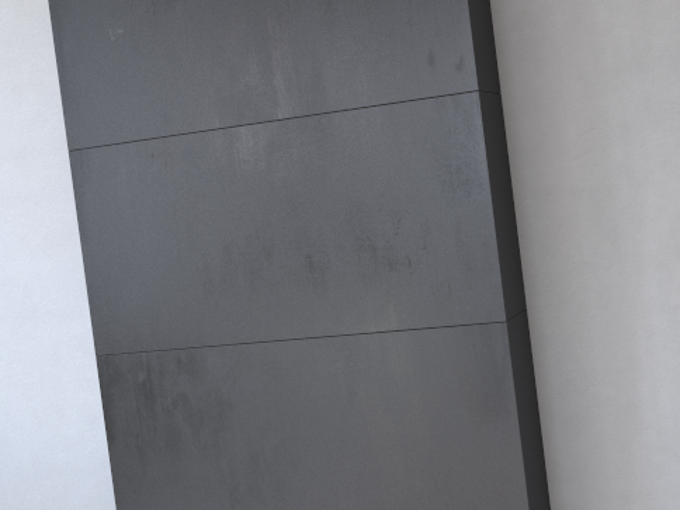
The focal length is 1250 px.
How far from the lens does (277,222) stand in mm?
4173

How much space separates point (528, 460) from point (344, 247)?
91cm

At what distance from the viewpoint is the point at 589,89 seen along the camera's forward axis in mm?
4093

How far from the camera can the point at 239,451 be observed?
4297mm

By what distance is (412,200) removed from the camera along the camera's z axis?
158 inches

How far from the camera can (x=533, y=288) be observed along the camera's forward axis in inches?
166

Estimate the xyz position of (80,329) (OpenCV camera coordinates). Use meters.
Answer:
(-1.00, 0.29, 4.84)

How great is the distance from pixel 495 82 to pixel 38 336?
2.07m

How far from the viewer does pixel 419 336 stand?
4038 mm

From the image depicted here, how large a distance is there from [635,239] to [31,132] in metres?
2.33

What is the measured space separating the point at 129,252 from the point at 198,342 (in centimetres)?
40

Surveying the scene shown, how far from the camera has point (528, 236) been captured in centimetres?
421

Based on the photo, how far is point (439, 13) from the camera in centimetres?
392

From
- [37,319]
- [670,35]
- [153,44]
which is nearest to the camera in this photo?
[670,35]

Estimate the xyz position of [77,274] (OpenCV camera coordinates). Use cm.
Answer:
(-101, 8, 482)

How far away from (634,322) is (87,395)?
2.11m

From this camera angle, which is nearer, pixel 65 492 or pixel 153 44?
pixel 153 44

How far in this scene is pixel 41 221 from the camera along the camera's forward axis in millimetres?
4858

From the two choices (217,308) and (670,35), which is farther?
(217,308)

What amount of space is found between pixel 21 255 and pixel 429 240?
5.84 feet

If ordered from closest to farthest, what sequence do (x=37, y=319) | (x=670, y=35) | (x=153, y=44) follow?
(x=670, y=35)
(x=153, y=44)
(x=37, y=319)

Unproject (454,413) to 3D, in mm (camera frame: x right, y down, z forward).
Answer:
(370, 512, 4021)
